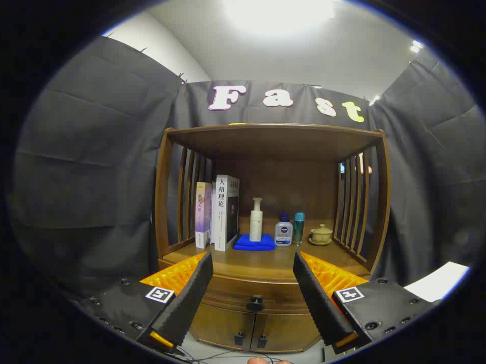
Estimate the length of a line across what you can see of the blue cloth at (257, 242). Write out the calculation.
Actual size ≈ 12.7 cm
Opposite edges: (236, 242), (274, 242)
Size in pixels = 274 − 236 = 38 px
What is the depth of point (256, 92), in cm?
126.8
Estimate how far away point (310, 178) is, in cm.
67.7
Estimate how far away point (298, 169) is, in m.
0.686
